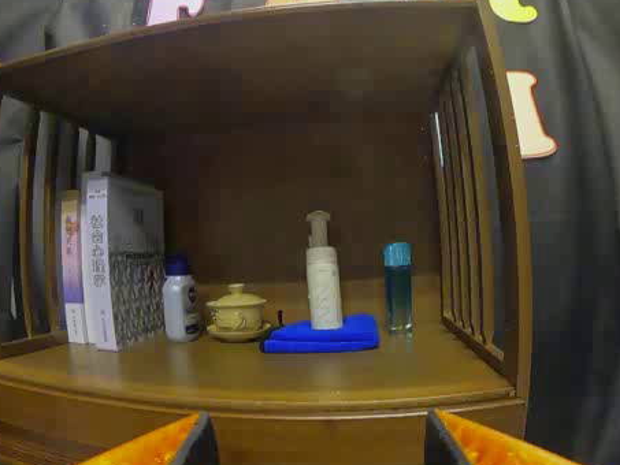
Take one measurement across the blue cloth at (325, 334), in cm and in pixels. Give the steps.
Actual span ≈ 13.9 cm
Edge pixels: (265, 340), (378, 330)
Span in pixels = √((378 − 265)² + (340 − 330)²) = 113 px
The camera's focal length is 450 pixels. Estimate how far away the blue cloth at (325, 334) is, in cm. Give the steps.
Depth = focal length × actual span ÷ span in pixels = 450 × 13.9 ÷ 113 = 55.4 cm
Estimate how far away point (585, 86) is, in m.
1.15
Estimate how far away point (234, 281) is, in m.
0.71
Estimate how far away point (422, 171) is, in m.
0.70
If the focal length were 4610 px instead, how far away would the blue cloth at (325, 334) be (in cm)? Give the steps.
Depth = focal length × actual span ÷ span in pixels = 4610 × 13.9 ÷ 113 = 567.1 cm
